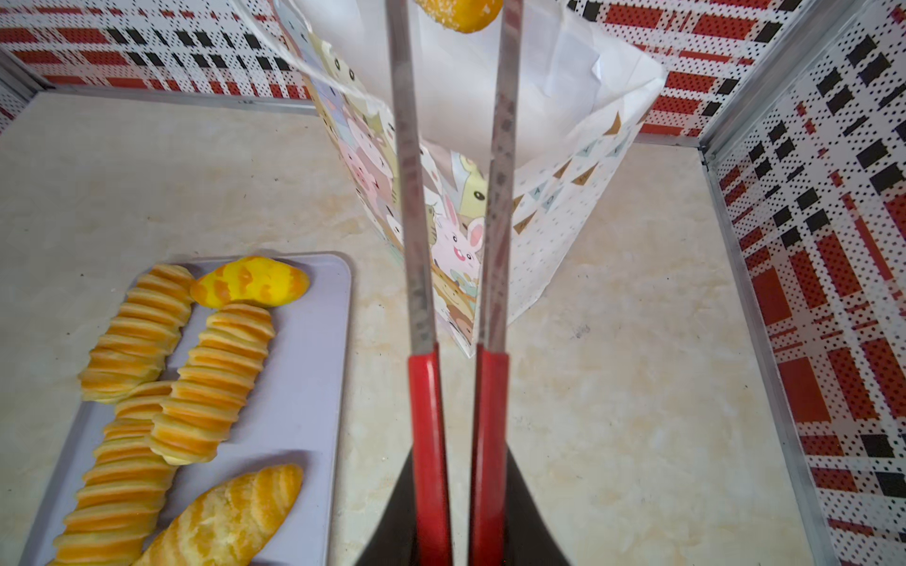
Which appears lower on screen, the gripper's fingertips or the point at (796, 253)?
the gripper's fingertips
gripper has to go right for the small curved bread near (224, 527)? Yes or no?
no
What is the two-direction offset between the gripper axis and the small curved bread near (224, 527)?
left 19.2 cm / down 20.3 cm
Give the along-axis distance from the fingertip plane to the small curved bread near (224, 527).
around 8.6 cm
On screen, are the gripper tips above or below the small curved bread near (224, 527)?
above
